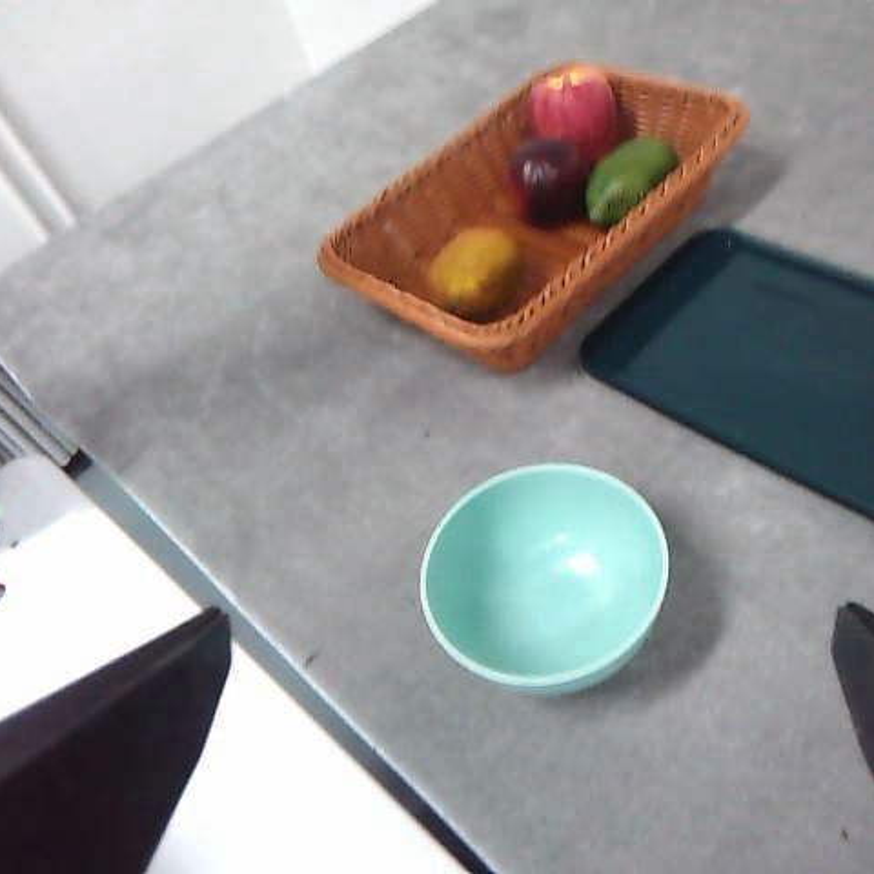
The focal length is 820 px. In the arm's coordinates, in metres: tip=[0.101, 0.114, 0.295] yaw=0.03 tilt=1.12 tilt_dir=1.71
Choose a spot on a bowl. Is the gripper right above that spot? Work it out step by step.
Bowl: pixel (543, 574)
Spot straight below the gripper: below the image
Error right in the image ≈ -0.054 m
Error up in the image ≈ 0.181 m
Image right, in the arm's axes = (cos(yaw), sin(yaw)) = (cos(0.03), sin(0.03)) = (1.000, 0.030)
Image up, in the arm's axes = (-sin(yaw), cos(yaw)) = (-0.030, 1.000)
Move = error right × image right + error up × image up = -0.054 × (1.000, 0.030) + 0.181 × (-0.030, 1.000) = (-0.059, 0.179) m
Target = tip + move = (0.101, 0.114) + (-0.059, 0.179) = (0.042, 0.293) m
Length of the move = √((-0.059)² + 0.179²) = 0.188 m
Lined up (within 0.02 m)? 0.188 ≥ 0.02, so no
